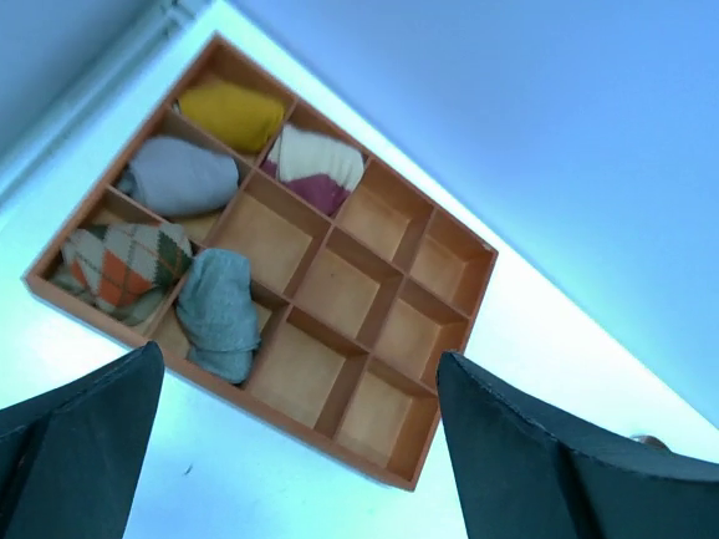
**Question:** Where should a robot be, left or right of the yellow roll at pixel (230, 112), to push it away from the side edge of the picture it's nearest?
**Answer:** left

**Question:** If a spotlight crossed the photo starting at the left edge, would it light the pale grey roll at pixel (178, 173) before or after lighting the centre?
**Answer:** before

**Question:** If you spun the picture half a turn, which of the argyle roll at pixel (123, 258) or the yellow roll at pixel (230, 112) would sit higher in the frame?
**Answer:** the argyle roll

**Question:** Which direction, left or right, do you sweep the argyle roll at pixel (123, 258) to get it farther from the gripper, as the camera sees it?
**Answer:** left

